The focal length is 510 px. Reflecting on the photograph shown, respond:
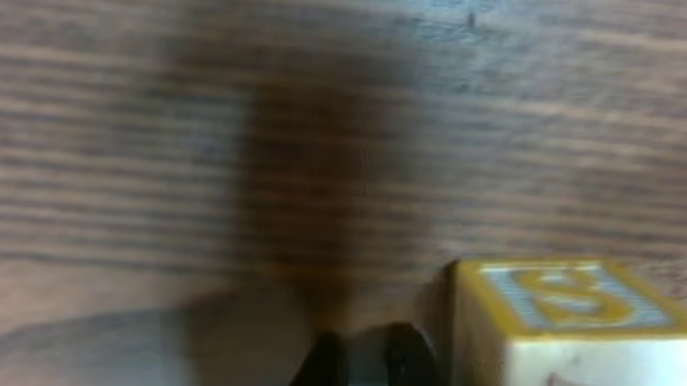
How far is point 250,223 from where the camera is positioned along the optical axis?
0.300 ft

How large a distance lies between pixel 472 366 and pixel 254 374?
42mm

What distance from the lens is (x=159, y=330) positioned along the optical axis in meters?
0.096

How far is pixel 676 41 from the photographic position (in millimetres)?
86

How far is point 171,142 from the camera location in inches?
3.46

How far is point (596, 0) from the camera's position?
84 mm

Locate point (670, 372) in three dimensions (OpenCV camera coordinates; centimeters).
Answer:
(4.3, 2.4, 6.6)

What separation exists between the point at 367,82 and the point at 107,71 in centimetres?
4.3

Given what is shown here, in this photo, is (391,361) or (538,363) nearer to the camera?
(538,363)

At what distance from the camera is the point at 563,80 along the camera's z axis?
8.7cm

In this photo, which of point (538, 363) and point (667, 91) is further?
point (667, 91)

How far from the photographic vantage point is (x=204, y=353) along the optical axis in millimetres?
97

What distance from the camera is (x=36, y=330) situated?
0.095 metres

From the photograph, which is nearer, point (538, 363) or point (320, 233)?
point (538, 363)

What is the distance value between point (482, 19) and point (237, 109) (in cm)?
4.4

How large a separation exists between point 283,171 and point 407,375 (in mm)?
39

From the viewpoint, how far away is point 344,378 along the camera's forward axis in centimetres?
9.0

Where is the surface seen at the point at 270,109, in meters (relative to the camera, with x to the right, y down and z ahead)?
(-0.012, -0.014, 0.087)

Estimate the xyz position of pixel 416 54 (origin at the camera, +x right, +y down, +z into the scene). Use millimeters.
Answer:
(12, -24, 85)

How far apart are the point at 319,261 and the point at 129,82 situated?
0.045m

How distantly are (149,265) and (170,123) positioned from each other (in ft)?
0.086
